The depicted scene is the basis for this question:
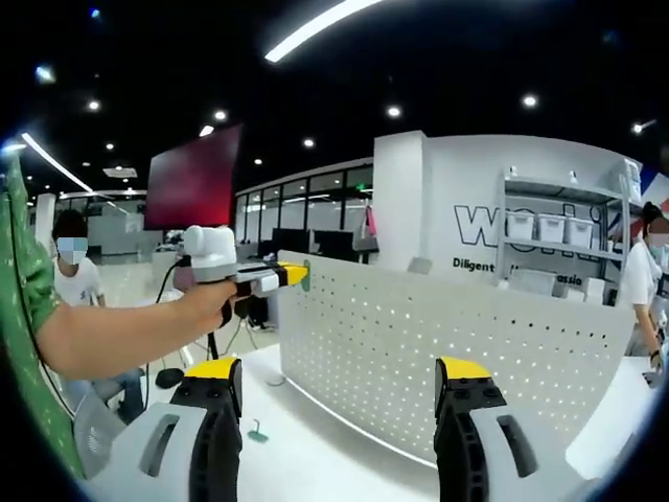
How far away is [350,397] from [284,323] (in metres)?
0.248

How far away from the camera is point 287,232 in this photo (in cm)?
308.7

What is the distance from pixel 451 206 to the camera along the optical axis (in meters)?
2.390

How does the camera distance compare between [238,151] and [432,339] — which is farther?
[238,151]

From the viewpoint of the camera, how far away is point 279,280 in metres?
0.323

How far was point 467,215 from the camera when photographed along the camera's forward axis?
2257mm

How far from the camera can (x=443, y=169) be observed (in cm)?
239.5

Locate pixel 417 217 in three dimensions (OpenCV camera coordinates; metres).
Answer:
(0.926, -0.487, 2.436)

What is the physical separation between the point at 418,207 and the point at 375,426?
2.429 meters

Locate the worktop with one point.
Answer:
(324, 450)

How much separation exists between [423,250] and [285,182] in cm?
399.1

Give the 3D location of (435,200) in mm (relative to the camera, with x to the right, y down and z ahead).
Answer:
(1217, -733, 2516)

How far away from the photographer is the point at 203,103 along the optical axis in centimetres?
208.0

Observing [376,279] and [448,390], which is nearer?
[448,390]

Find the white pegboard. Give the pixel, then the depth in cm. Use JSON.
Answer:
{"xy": [439, 350], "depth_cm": 27.2}

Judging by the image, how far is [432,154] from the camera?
2.473 meters

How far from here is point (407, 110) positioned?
2360mm

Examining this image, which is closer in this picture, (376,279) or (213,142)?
(376,279)

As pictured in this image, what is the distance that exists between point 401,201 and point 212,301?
2597 mm
